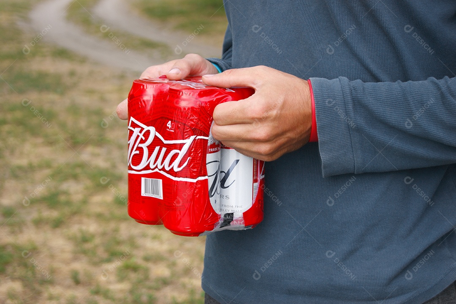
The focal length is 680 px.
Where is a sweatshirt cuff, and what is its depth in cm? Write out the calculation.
Pixel: (334, 125)
Edge pixels: (329, 80), (337, 175)
Apparent size = sqrt((337 - 329)**2 + (175 - 80)**2) = 95 px
Physical size ~ 10.6 cm
Distance from the camera = focal length * physical size / apparent size = 680 * 10.6 / 95 = 75.9 cm
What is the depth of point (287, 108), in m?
0.759
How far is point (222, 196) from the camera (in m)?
0.804
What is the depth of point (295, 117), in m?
0.766
